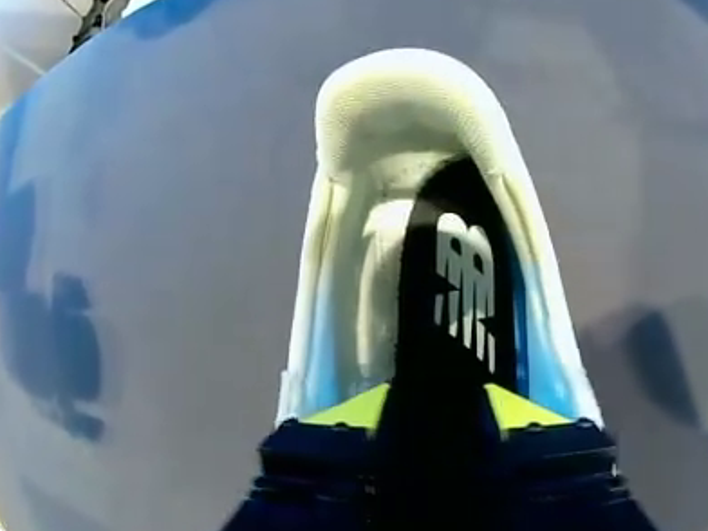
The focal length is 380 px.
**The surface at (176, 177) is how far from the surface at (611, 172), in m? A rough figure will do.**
0.27 m

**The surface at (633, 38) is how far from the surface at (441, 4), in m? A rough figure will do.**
0.13 m

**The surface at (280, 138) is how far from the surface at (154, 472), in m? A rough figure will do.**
0.25 m

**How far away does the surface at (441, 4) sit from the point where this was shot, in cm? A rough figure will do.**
20 cm

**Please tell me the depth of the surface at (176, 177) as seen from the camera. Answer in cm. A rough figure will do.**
24 cm

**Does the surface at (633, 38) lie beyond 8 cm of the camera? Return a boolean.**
true

